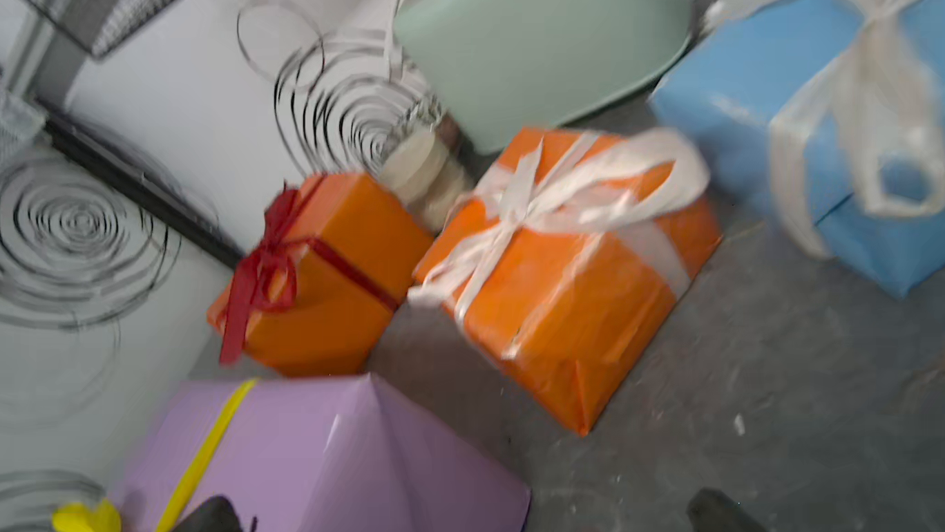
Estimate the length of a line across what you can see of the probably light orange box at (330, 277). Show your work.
True span ~ 13.9 cm
Edge pixels: (263, 242), (393, 311)
Span in the image = sqrt((393 - 263)**2 + (311 - 242)**2) = 147 px
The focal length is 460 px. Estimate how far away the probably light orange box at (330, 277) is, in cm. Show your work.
Distance from the camera = focal length * true span / span in the image = 460 * 13.9 / 147 = 43.5 cm
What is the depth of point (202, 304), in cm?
86.3
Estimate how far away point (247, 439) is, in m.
0.227
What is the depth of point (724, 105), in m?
0.224
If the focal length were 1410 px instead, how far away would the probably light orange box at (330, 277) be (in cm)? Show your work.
Distance from the camera = focal length * true span / span in the image = 1410 * 13.9 / 147 = 133.3 cm
